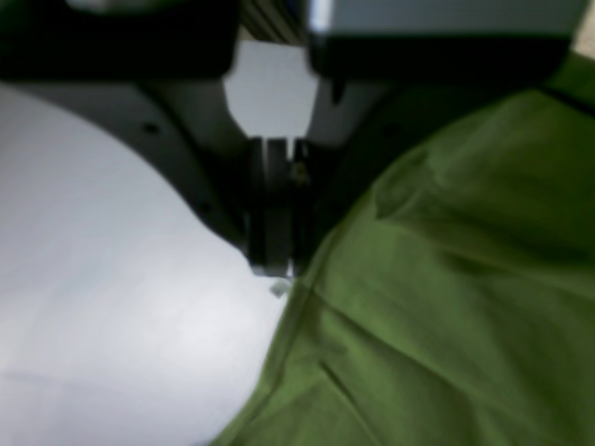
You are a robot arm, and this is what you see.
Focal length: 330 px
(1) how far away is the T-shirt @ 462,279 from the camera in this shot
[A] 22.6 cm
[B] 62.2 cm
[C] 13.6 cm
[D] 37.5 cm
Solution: C
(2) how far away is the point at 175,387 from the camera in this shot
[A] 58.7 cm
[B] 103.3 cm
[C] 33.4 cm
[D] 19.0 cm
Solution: D
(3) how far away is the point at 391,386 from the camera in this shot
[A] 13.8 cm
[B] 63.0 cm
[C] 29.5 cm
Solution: A
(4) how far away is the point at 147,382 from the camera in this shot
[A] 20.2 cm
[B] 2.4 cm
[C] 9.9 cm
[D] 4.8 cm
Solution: A
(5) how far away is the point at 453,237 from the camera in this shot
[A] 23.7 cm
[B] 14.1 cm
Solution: B
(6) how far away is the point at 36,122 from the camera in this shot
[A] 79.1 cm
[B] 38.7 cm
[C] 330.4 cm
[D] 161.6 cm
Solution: B
